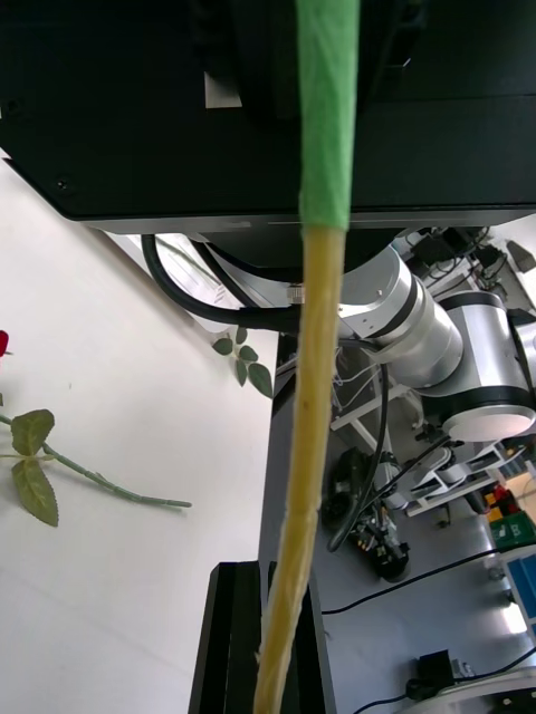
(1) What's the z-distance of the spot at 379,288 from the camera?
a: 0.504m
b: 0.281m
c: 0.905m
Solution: b
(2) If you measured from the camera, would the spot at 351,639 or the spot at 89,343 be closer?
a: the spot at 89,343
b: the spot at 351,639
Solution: a
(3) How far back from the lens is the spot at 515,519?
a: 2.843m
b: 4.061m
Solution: b
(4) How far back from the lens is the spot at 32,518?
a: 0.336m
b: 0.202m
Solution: a
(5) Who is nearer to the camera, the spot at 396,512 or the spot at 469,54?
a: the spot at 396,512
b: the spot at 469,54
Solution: b
